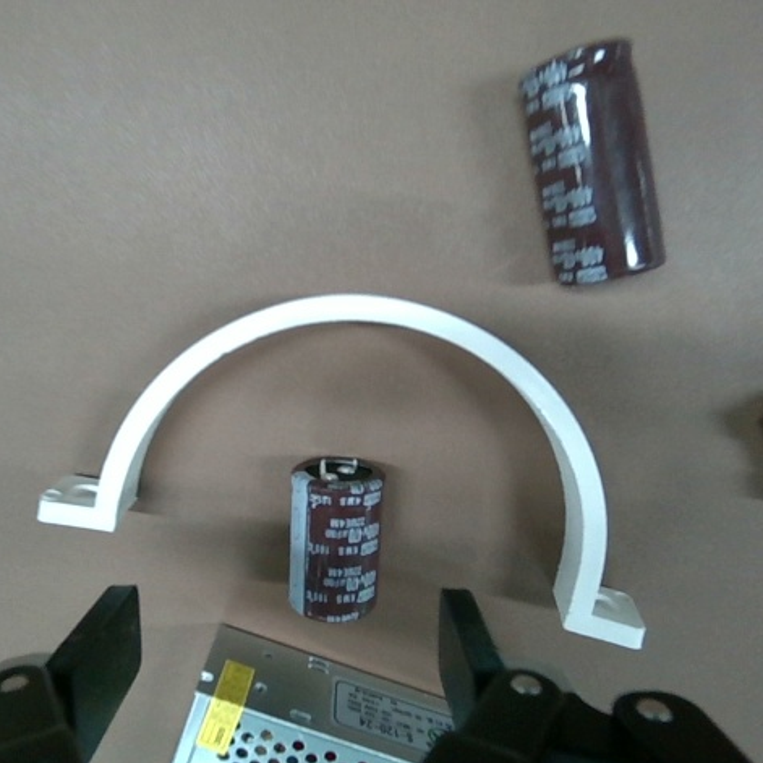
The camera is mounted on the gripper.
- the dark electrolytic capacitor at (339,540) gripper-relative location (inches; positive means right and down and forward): 1, -1, 1
